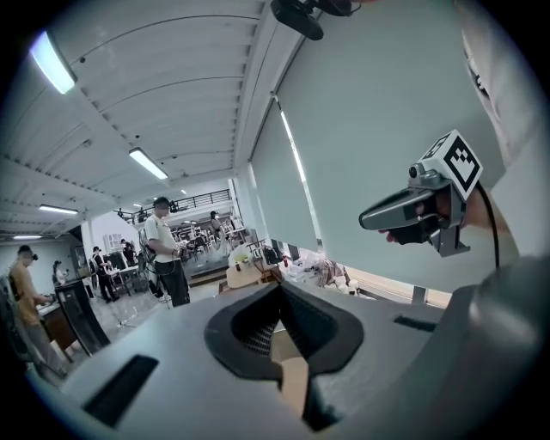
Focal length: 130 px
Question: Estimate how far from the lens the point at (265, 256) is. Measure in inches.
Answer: 71.3 in

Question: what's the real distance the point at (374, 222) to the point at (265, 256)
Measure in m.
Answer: 1.766 m

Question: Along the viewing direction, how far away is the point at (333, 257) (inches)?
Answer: 43.7 in

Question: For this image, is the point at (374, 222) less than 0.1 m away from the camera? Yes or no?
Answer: no

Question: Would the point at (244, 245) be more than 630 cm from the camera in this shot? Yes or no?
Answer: no

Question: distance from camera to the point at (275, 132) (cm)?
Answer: 146.9 cm

